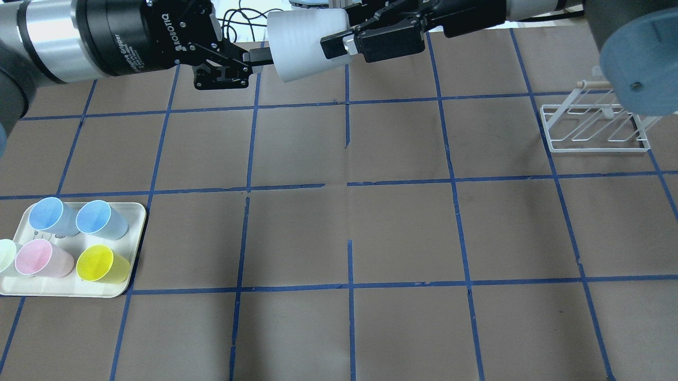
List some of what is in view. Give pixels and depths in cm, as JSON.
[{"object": "blue cup near yellow", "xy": [98, 217], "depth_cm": 84.2}, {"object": "pale green plastic cup", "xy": [8, 250], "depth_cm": 79.3}, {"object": "cream plastic tray", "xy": [17, 282], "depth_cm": 82.7}, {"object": "blue cup", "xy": [49, 214], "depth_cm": 84.2}, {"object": "yellow plastic cup", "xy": [100, 263], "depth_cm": 80.5}, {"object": "pink plastic cup", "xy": [38, 257], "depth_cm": 80.3}]
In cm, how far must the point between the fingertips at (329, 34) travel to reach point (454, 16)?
13.7
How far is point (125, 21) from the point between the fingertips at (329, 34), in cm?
19.8
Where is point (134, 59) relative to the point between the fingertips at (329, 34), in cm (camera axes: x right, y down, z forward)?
-17.9, 5.2, -6.8
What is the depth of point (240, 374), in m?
0.72
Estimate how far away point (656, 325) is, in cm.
72.3
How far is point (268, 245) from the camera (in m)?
0.83
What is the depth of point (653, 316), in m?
0.73
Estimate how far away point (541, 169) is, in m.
0.87
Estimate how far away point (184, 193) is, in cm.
89.9
